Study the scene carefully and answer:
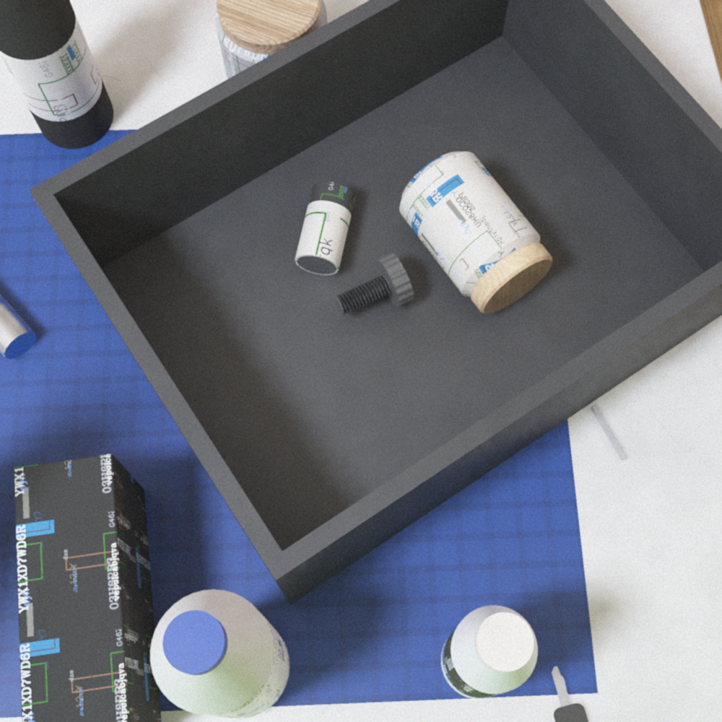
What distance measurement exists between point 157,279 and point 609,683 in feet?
1.40

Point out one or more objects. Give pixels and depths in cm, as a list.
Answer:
- battery (325, 228): 75.7 cm
- bolt (379, 286): 74.8 cm

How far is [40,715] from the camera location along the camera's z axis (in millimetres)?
585

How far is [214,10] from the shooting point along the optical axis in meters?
0.87

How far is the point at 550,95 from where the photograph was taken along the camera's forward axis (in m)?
0.83

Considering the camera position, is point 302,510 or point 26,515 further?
point 302,510

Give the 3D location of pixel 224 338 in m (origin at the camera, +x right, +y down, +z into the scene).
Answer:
(-0.100, -0.016, 0.764)

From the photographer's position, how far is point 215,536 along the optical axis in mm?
718

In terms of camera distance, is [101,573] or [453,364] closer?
[101,573]

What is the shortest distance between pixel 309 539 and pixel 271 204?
0.30 m

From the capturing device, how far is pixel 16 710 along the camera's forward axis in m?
0.68

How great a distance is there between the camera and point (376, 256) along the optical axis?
785 millimetres

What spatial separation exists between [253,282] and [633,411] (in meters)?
0.29

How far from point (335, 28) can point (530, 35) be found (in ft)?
0.59

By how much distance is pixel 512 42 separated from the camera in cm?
84.3

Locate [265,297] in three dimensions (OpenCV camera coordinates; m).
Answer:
(-0.071, -0.047, 0.775)

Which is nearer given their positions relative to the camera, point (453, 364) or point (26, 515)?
point (26, 515)

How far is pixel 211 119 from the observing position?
0.71m
